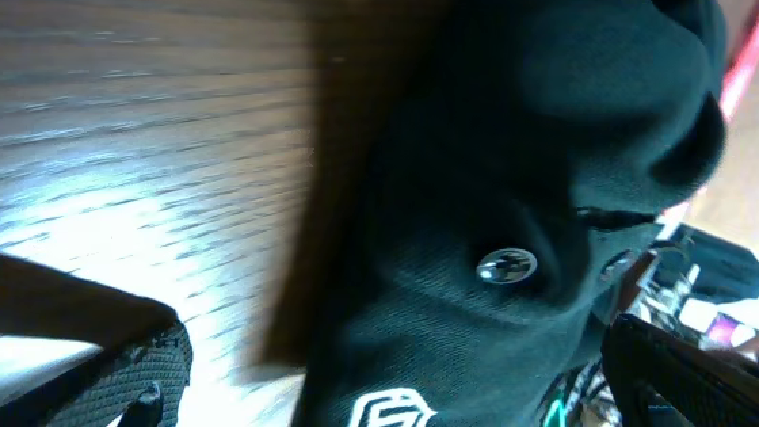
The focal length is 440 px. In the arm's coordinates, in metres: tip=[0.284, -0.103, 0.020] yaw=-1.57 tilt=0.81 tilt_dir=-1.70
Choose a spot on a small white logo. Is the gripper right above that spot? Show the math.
Small white logo: at (395, 407)
Going straight down, the gripper lands at: (297, 262)
Offset right in the picture ≈ 0.003 m
Offset up in the picture ≈ -0.031 m
Picture right, in the arm's axes = (cos(yaw), sin(yaw)) = (cos(-1.57), sin(-1.57)) = (0.001, -1.000)
Picture up, in the arm's axes = (-sin(yaw), cos(yaw)) = (1.000, 0.001)
Move = offset right * picture right + offset up * picture up = 0.003 * (0.001, -1.000) + (-0.031) * (1.000, 0.001) = (-0.031, -0.003) m
Goal = tip + move = (0.284, -0.103) + (-0.031, -0.003) = (0.253, -0.106) m
Distance to move = sqrt((-0.031)^2 + (-0.003)^2) = 0.031 m
Lined up (within 0.02 m)? 0.031 >= 0.02, so no
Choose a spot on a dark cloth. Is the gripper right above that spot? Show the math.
Dark cloth: at (553, 136)
Going straight down, the gripper lands at: (297, 262)
Offset right in the picture ≈ 0.047 m
Offset up in the picture ≈ 0.035 m
Picture right, in the arm's axes = (cos(yaw), sin(yaw)) = (cos(-1.57), sin(-1.57)) = (0.001, -1.000)
Picture up, in the arm's axes = (-sin(yaw), cos(yaw)) = (1.000, 0.001)
Move = offset right * picture right + offset up * picture up = 0.047 * (0.001, -1.000) + 0.035 * (1.000, 0.001) = (0.035, -0.047) m
Goal = tip + move = (0.284, -0.103) + (0.035, -0.047) = (0.319, -0.150) m
Distance to move = sqrt(0.035^2 + (-0.047)^2) = 0.059 m
Lined up (within 0.02 m)? 0.059 >= 0.02, so no
